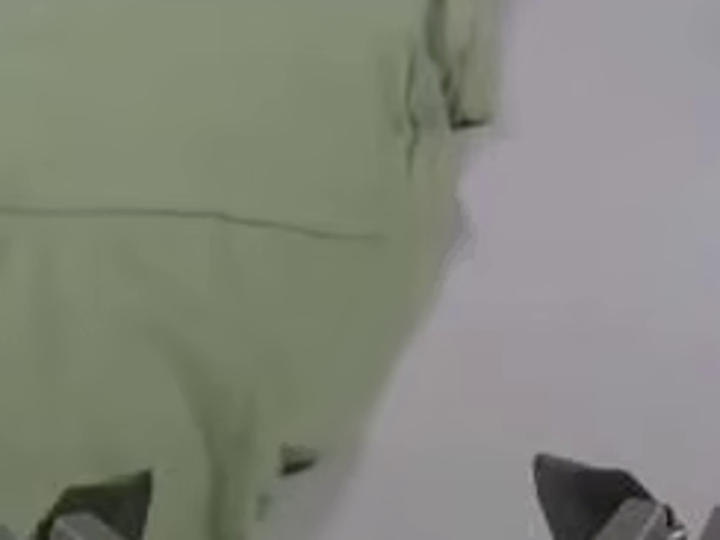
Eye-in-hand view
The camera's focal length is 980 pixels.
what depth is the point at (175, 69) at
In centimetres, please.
About 42.4 centimetres from the camera.
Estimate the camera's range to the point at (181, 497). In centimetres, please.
Looks like 25.4 centimetres.
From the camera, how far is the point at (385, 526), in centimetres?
I'd say 26.3 centimetres.
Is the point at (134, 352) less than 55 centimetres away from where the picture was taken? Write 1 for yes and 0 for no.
1
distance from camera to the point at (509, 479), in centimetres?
Depth: 28.0 centimetres.
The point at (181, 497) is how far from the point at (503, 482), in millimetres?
Close to 91 millimetres.
